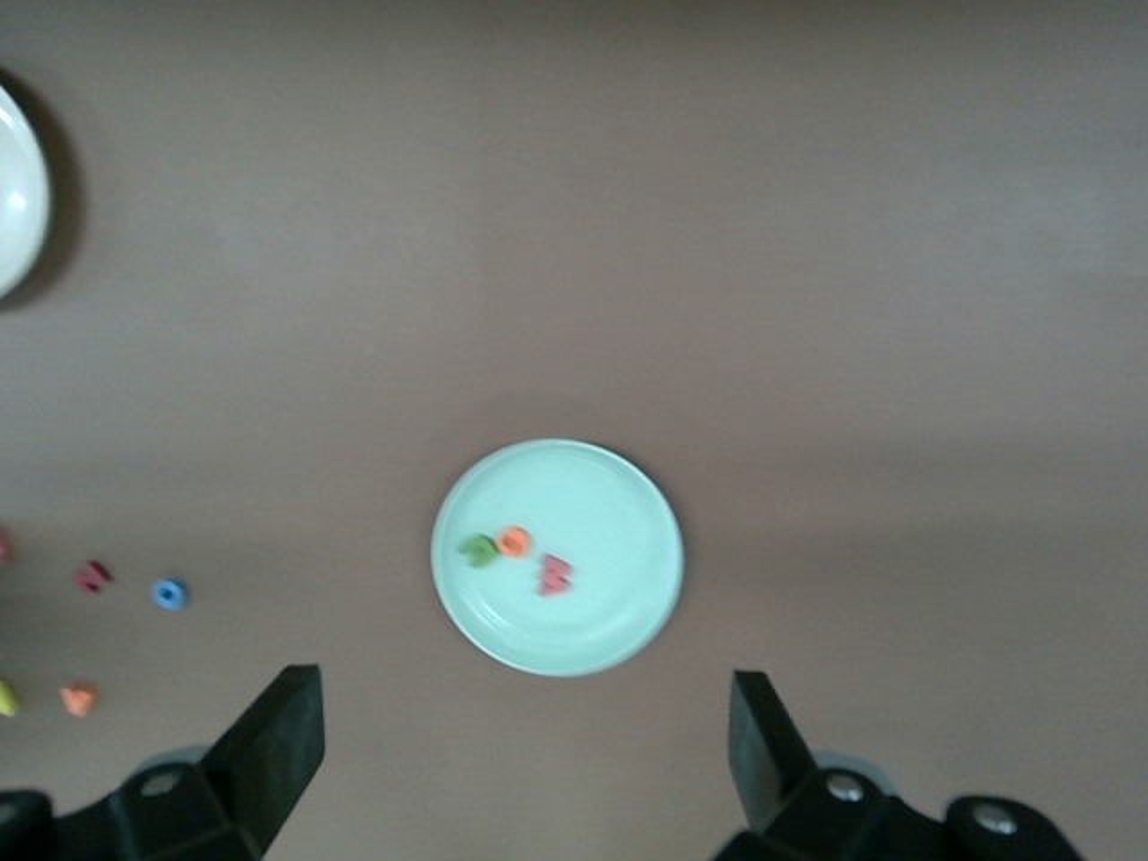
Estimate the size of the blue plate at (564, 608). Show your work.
Real size ~ 20.1 cm
Edges: (433, 557), (682, 557)
Size in the image = 682 - 433 = 249 px
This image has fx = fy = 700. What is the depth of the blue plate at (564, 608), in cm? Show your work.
Depth = focal length * real size / size in the image = 700 * 20.1 / 249 = 56.5 cm
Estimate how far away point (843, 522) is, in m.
0.568
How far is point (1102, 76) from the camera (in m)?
0.505
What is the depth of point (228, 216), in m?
0.544
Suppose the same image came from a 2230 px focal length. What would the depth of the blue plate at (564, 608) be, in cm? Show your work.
Depth = focal length * real size / size in the image = 2230 * 20.1 / 249 = 180.0 cm
